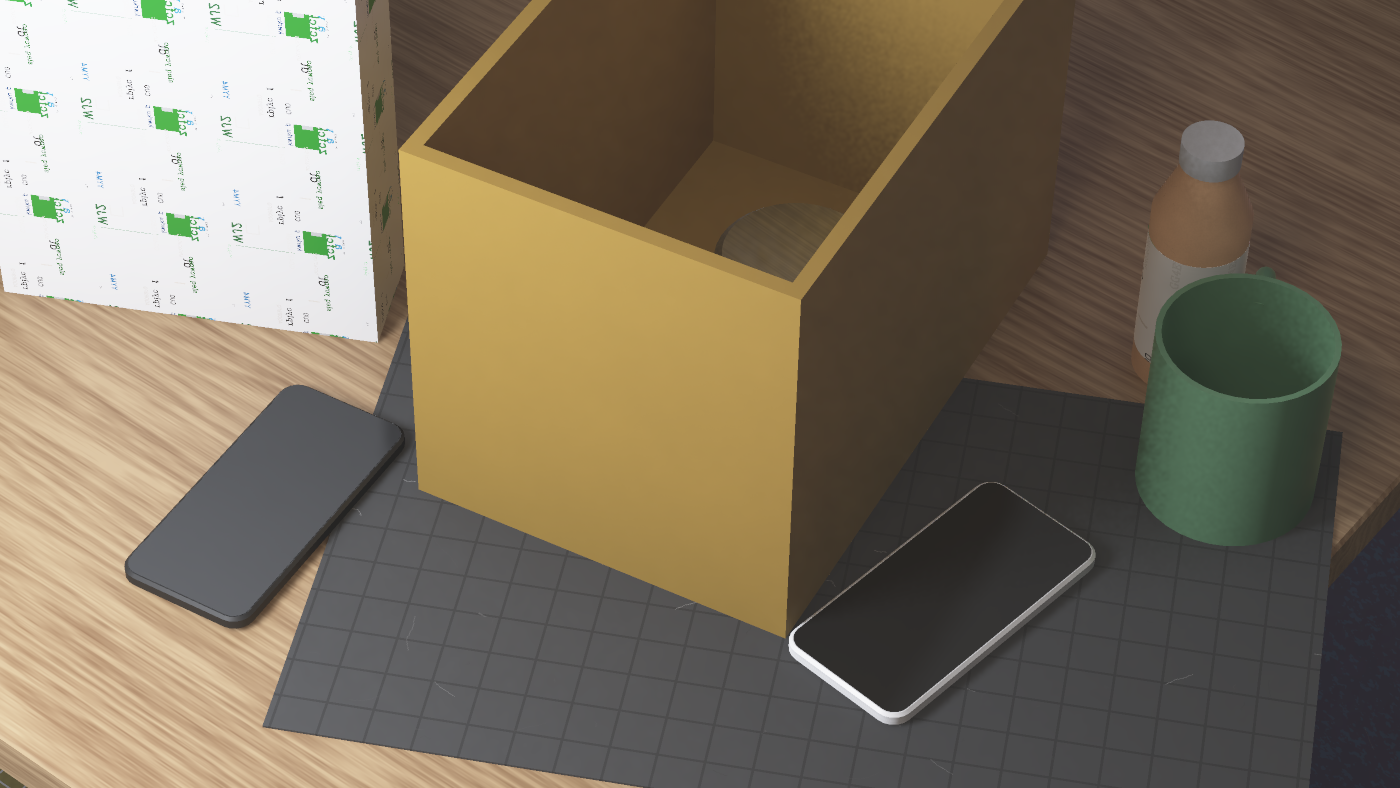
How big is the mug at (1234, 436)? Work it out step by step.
Actual size ≈ 13.2 cm
Edges: (1219, 544), (1258, 270)
Size in the image = √((1258 - 1219)² + (544 - 270)²) = 277 px
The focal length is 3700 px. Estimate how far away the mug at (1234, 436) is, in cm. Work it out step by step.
Depth = focal length × actual size / size in the image = 3700 × 13.2 / 277 = 176.3 cm
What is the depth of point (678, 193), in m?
1.95
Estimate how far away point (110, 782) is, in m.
1.67
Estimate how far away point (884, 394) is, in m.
1.74
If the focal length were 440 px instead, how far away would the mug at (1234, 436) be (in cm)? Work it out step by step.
Depth = focal length × actual size / size in the image = 440 × 13.2 / 277 = 21.0 cm
